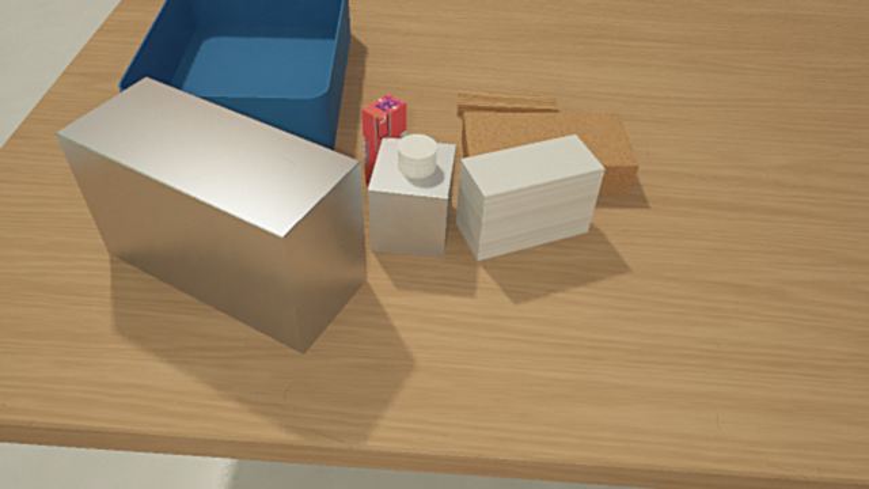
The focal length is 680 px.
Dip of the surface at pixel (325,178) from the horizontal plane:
0°
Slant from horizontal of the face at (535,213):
90°
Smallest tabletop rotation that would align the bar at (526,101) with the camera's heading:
90°
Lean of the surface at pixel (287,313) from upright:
0°
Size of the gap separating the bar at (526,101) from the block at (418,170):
5.2 inches
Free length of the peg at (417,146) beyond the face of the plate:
0.7 inches
